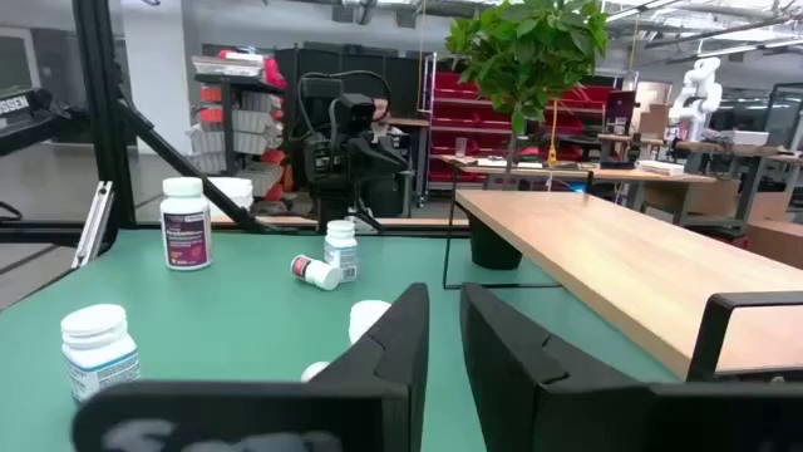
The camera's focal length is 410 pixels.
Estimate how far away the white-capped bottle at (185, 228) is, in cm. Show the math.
Actual size ≈ 13.0 cm
Endpoints: (184, 177), (187, 268)
Size in the image = √((187 - 184)² + (268 - 177)²) = 91 px
Depth = focal length × actual size / size in the image = 410 × 13.0 / 91 = 58.6 cm
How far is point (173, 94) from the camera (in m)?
4.210
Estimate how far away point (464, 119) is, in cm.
411.9
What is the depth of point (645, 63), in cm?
437.7
